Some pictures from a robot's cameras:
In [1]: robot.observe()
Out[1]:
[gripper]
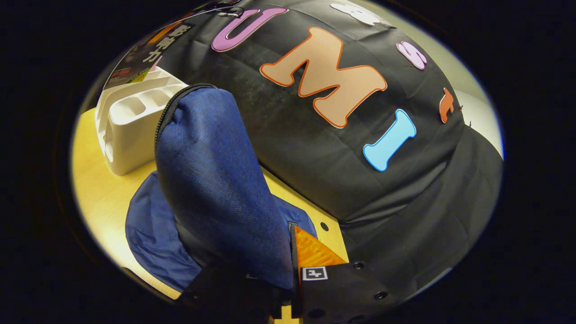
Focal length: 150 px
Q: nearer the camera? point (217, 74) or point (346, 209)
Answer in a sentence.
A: That would be point (217, 74).
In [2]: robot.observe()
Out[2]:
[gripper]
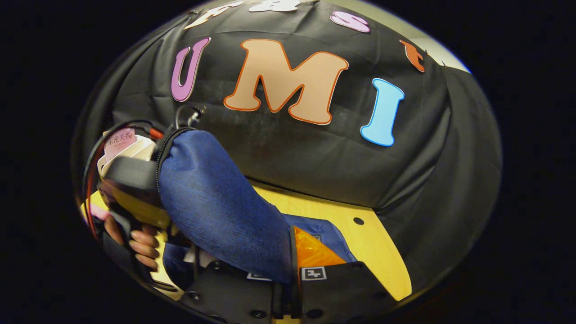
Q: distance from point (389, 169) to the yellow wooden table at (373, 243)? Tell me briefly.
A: Just about 13.3 in.
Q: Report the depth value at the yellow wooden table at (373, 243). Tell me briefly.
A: 14.7 in.
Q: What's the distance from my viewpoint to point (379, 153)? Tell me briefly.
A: Roughly 18.5 in.
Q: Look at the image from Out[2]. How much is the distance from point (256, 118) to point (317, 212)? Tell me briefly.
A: About 16.2 in.
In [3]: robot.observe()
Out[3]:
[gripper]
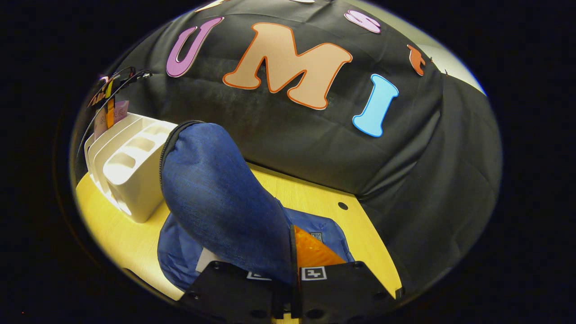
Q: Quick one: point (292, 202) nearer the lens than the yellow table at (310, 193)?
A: Yes
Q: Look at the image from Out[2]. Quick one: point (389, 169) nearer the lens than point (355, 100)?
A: No
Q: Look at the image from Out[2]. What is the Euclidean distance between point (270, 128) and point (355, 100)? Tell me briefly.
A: 11.9 in
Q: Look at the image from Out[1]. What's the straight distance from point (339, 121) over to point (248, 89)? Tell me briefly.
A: Estimated: 12.2 in.
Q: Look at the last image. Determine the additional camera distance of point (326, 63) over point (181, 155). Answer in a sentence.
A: I'd say 9.9 in.
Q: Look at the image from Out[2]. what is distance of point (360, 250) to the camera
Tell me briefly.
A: 13.1 in from the camera.
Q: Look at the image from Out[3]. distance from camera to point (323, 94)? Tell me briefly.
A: 15.7 in, roughly.
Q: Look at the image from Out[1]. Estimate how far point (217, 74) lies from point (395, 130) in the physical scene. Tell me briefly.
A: Just about 27.2 in.
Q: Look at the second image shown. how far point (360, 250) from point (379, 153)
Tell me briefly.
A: Roughly 15.6 in.
